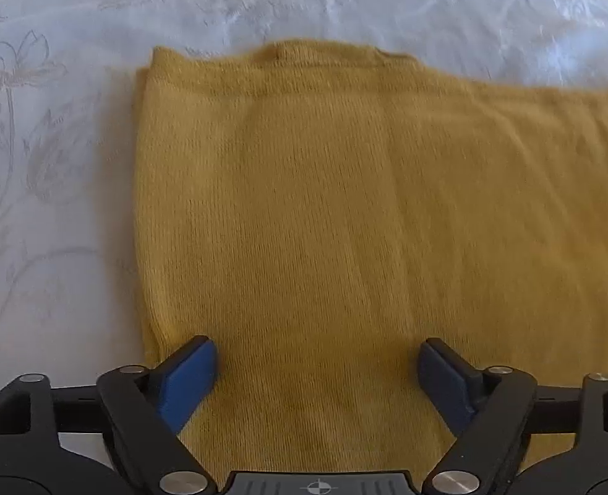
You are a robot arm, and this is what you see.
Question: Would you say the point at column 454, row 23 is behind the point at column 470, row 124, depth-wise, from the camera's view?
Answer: yes

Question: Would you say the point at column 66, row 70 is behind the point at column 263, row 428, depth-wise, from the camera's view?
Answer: yes

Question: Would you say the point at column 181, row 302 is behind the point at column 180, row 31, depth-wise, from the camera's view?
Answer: no

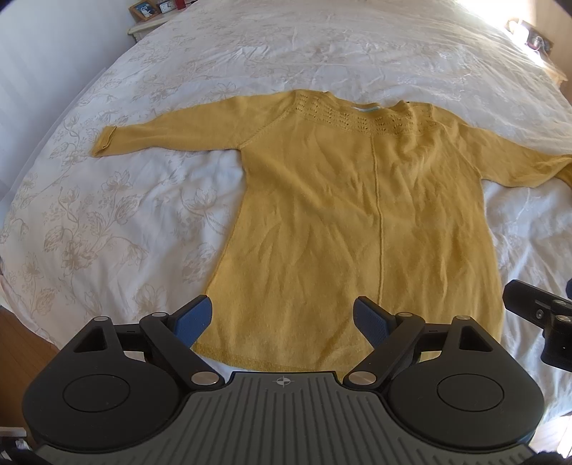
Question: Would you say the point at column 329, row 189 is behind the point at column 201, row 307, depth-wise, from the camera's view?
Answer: yes

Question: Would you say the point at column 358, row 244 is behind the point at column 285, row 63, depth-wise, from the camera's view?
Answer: no

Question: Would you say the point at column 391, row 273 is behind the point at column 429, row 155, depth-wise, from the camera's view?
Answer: no

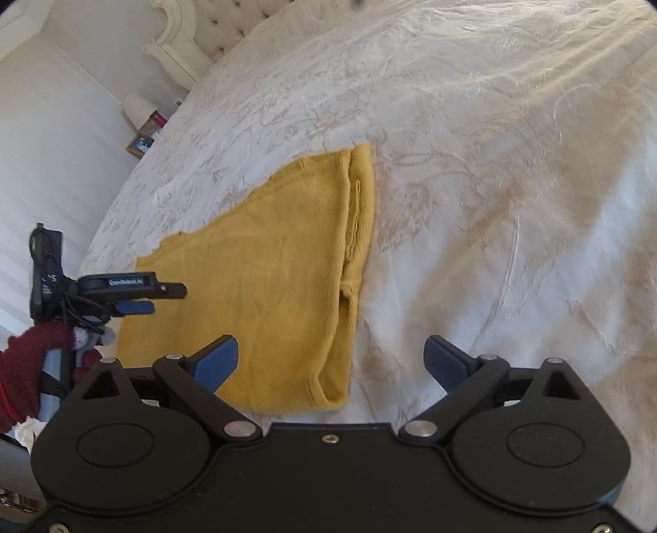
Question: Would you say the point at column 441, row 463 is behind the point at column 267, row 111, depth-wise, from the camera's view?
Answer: no

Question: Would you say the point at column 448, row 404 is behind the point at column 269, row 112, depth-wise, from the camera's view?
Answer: no

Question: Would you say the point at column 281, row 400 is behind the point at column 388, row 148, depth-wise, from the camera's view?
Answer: no

